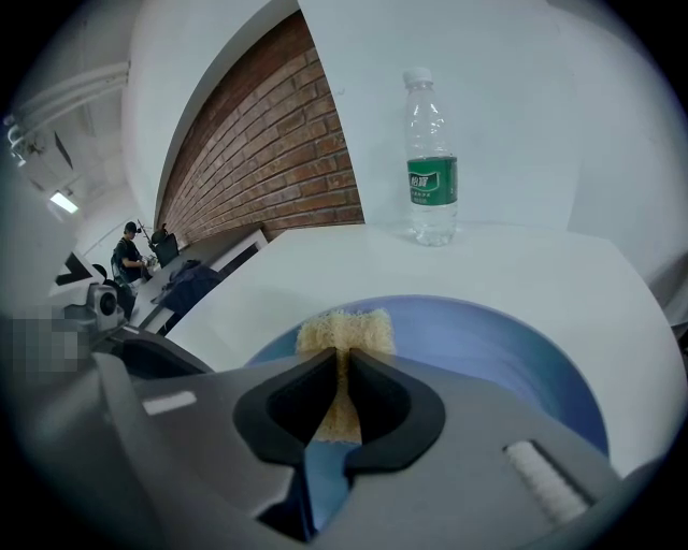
Looking at the spot at pixel x=339, y=197 and the spot at pixel x=486, y=271, the camera sits closer to the spot at pixel x=486, y=271.
Looking at the spot at pixel x=289, y=135 and the spot at pixel x=256, y=301, the camera sits closer to the spot at pixel x=256, y=301.
Looking at the spot at pixel x=197, y=314 and the spot at pixel x=223, y=244, the camera sits closer to the spot at pixel x=197, y=314.
Seen from the camera, the spot at pixel x=469, y=259 lies at a depth of 0.178 meters.
